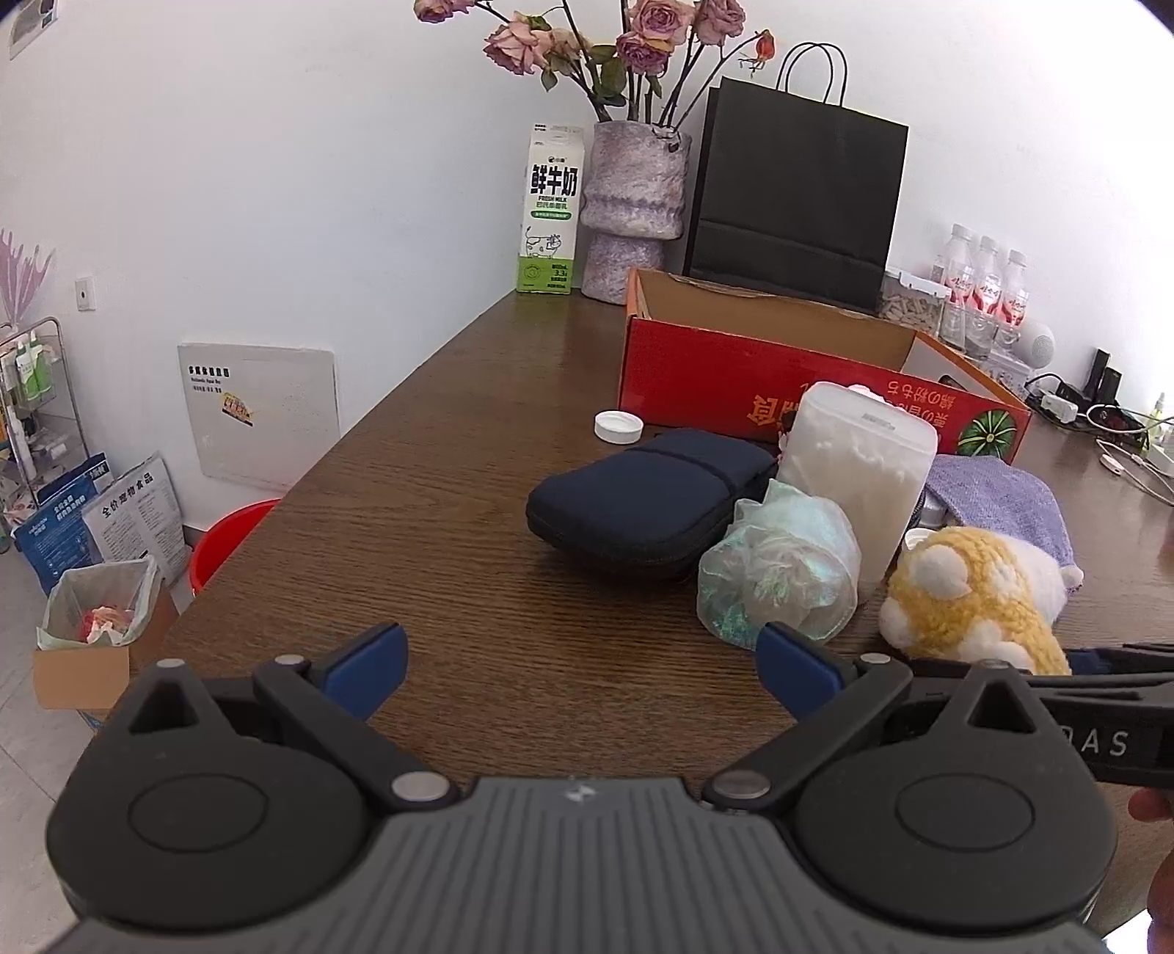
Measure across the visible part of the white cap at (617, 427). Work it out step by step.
True span ≈ 3.0 cm
Endpoints: (594, 422), (642, 433)
Apparent span = √((642 − 594)² + (433 − 422)²) = 49 px
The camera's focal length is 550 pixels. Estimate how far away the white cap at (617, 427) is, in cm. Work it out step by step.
Depth = focal length × true span ÷ apparent span = 550 × 3.0 ÷ 49 = 33.7 cm
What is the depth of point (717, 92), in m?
0.55
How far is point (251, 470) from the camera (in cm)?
103.6
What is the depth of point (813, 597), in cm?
17.3
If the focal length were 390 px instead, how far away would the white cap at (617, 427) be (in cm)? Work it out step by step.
Depth = focal length × true span ÷ apparent span = 390 × 3.0 ÷ 49 = 23.9 cm
